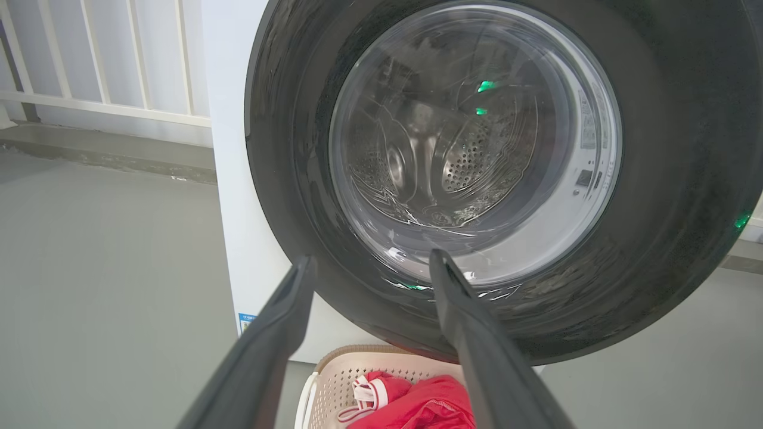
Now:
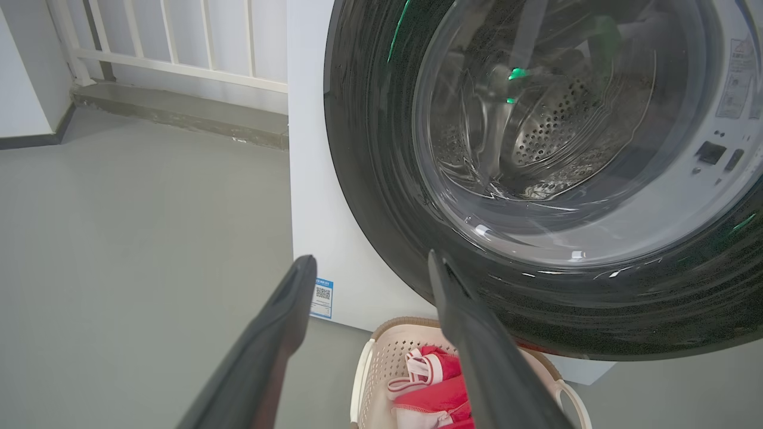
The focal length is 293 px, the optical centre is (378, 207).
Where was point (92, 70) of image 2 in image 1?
[13, 111]
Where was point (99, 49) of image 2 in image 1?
[20, 90]
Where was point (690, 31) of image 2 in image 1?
[551, 82]
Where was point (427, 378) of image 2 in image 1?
[373, 403]
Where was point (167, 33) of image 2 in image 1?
[98, 74]
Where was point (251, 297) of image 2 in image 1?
[193, 344]
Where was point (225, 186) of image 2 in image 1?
[163, 228]
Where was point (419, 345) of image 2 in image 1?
[365, 372]
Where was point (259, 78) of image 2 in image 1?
[197, 116]
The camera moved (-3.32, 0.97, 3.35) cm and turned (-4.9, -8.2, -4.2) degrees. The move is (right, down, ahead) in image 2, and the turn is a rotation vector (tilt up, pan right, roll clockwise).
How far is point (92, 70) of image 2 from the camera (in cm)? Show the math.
In image 1: (13, 111)
Lens distortion: too large to triangulate
Depth ≈ 114.6 cm
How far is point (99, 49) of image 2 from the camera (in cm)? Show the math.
In image 1: (20, 90)
Lens distortion: too large to triangulate
Depth ≈ 108.6 cm
